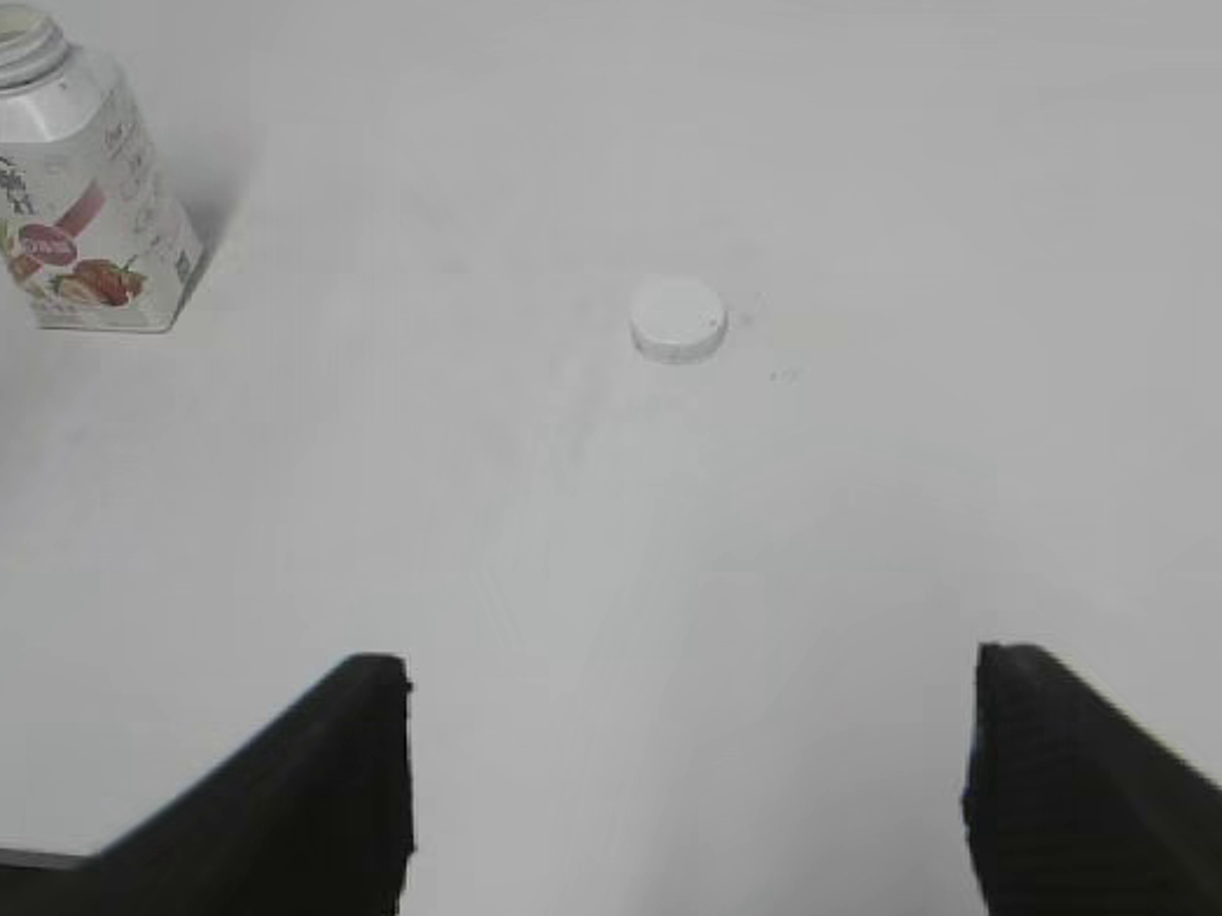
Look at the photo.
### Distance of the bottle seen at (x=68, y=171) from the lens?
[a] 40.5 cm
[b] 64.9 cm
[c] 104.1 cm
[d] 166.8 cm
a

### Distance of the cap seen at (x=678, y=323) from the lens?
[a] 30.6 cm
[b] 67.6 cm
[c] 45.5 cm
c

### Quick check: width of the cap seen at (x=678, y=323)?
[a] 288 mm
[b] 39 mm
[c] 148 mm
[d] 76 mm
b

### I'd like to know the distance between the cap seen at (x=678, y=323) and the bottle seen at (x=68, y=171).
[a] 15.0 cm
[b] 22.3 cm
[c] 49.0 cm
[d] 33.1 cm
b

